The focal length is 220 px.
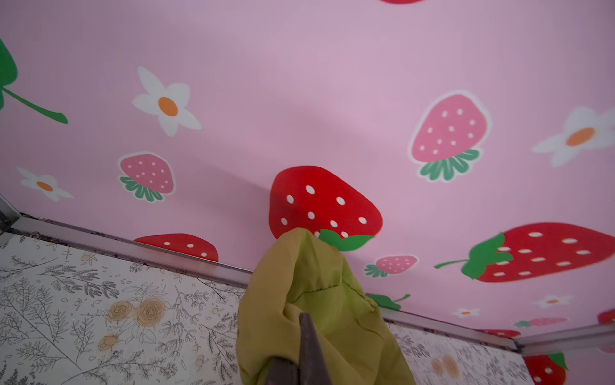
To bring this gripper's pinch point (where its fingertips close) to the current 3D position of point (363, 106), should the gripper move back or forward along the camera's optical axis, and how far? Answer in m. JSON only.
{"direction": "forward", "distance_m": 0.105}

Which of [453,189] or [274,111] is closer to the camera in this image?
[274,111]

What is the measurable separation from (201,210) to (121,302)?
187mm

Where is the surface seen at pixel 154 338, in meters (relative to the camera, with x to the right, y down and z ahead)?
(-0.217, 0.191, 0.323)

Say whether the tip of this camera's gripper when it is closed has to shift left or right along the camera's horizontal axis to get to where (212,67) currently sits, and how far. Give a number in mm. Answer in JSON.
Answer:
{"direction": "left", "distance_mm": 75}

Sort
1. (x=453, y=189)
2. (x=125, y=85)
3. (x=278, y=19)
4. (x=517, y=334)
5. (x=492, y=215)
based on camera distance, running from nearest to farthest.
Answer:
(x=278, y=19) → (x=125, y=85) → (x=453, y=189) → (x=492, y=215) → (x=517, y=334)

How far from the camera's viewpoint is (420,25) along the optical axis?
0.513 ft

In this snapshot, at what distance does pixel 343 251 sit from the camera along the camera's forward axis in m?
0.360

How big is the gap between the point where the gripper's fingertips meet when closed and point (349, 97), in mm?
178

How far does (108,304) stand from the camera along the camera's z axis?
32.6 cm

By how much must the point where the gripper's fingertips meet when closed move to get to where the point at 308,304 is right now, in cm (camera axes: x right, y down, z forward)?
(0.9, 3.4, 9.6)

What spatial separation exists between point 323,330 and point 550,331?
685 millimetres

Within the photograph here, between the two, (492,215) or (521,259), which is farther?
(521,259)

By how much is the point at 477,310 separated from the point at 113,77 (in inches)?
27.85

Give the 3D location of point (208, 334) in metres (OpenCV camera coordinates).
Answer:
(-0.147, 0.201, 0.350)

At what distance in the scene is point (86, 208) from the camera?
0.340 m

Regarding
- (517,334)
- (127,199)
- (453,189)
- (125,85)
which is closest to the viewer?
(125,85)

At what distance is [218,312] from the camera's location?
0.373m

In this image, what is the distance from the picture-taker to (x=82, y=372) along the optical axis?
278 millimetres

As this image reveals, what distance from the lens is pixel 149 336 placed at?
1.057ft

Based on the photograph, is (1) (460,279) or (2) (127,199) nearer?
(2) (127,199)

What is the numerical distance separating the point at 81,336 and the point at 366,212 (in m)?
0.425

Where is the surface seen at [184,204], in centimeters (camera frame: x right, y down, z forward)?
(-16.8, 0.3, 31.7)

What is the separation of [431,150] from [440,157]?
15 mm

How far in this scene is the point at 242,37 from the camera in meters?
0.173

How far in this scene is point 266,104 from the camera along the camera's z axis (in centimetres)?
20.7

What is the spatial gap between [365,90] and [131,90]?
0.738ft
